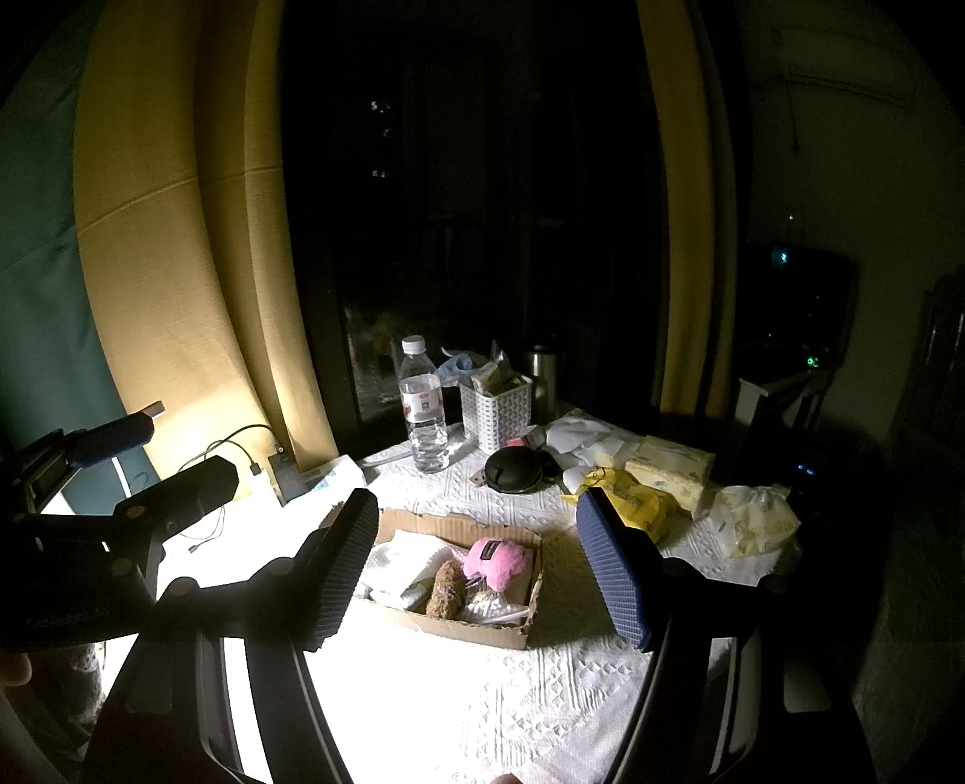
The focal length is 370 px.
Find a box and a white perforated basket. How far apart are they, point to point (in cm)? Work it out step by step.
Box: pixel (678, 469), depth ≈ 46.1 cm
White perforated basket: pixel (490, 420), depth ≈ 62.0 cm
Gap across the image ≈ 26.8 cm
Depth gap = 62.0 - 46.1 = 15.9 cm
Total distance = √(gap across the image² + depth gap²) = √(26.8² + 15.9²) = 31.2 cm
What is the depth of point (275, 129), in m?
0.298
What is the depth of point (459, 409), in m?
0.752
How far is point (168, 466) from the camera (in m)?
0.420
